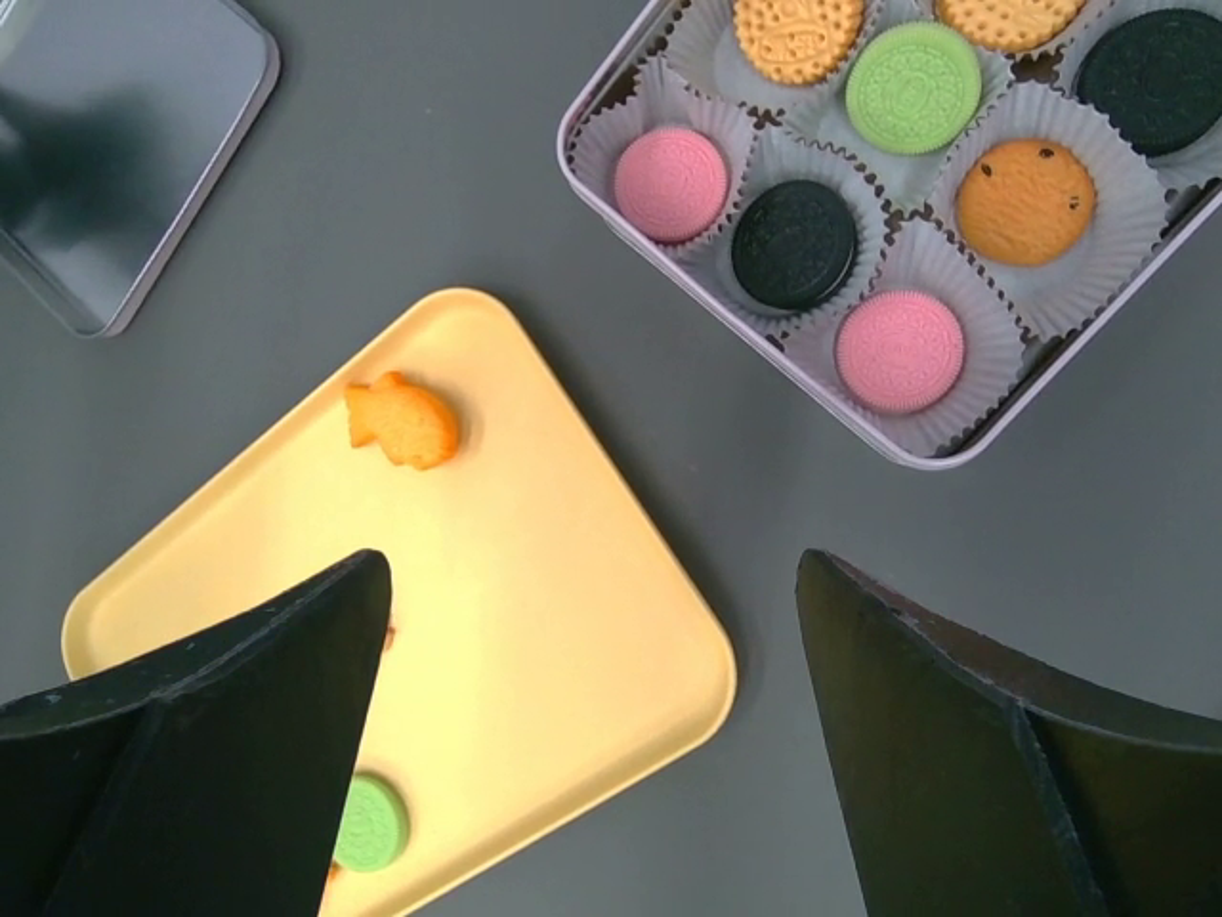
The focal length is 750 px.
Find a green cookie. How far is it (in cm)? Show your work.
Position in the image: (365, 822)
Edge pixels: (364, 872), (385, 783)
Apparent span = √((385 - 364)² + (872 - 783)²) = 91 px
True span ≈ 4.2 cm
Distance from the camera = focal length × true span / apparent span = 750 × 4.2 / 91 = 34.6 cm
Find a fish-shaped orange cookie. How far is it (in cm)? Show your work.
Position in the image: (400, 419)
Edge pixels: (386, 453), (417, 383)
Apparent span = √((417 - 386)² + (453 - 383)²) = 77 px
True span ≈ 3.4 cm
Distance from the camera = focal length × true span / apparent span = 750 × 3.4 / 77 = 33.1 cm
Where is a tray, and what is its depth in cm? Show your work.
Position in the image: (552, 650)
Edge pixels: (250, 447), (569, 820)
Apparent span = √((569 - 250)² + (820 - 447)²) = 491 px
True span ≈ 22.6 cm
Distance from the camera = focal length × true span / apparent span = 750 × 22.6 / 491 = 34.5 cm
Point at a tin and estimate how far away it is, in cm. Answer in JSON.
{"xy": [583, 159], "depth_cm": 27.7}
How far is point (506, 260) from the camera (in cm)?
32.9
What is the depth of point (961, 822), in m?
0.08
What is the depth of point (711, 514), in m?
0.31
